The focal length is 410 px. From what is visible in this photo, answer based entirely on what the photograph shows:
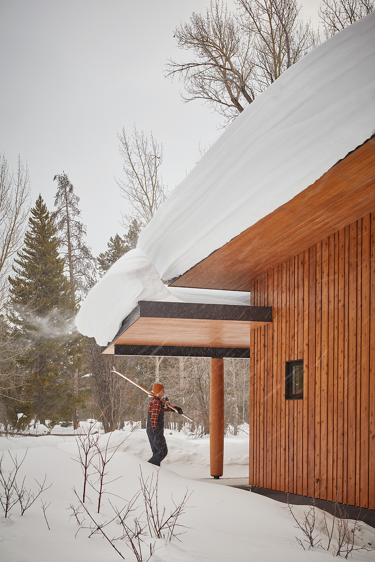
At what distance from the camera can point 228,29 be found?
496 inches

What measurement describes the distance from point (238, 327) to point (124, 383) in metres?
12.4

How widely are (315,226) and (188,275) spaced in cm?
222

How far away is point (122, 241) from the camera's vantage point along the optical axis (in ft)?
78.6

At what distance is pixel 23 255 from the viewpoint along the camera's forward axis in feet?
65.4

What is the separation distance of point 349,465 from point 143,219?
51.7 ft

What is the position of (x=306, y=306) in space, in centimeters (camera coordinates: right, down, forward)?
(165, 36, 573)

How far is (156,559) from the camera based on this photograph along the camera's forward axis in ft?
8.46

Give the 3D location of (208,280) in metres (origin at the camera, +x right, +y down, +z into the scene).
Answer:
(0.35, -0.01, 6.95)

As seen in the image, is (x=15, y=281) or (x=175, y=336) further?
(x=15, y=281)

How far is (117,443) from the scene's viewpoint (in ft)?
30.8

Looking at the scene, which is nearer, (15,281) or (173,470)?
(173,470)

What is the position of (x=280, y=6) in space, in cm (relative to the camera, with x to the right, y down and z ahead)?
(274, -811, 1222)

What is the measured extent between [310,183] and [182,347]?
659 centimetres

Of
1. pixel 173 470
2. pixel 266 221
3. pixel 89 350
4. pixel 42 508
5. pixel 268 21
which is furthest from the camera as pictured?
pixel 89 350

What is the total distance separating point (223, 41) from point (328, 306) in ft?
34.7

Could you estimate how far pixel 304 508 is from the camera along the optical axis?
17.0 ft

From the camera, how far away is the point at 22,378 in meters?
17.2

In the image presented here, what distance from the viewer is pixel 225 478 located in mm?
8195

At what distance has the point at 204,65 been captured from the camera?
1273cm

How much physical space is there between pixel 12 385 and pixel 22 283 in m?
5.09

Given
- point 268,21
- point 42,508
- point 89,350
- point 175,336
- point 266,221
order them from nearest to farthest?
1. point 42,508
2. point 266,221
3. point 175,336
4. point 268,21
5. point 89,350

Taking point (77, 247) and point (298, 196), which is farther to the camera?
point (77, 247)
